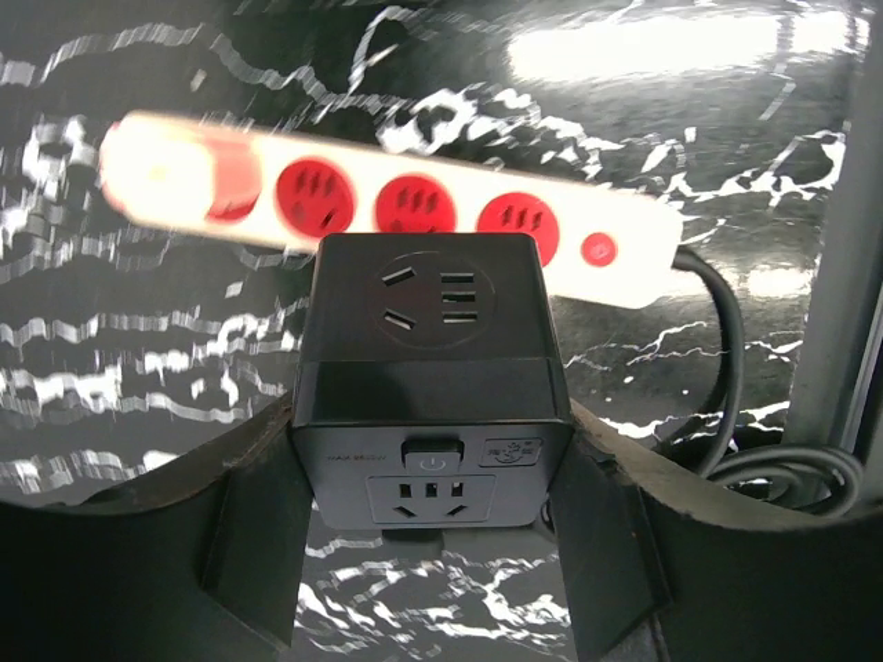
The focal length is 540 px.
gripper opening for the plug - 57 millimeters.
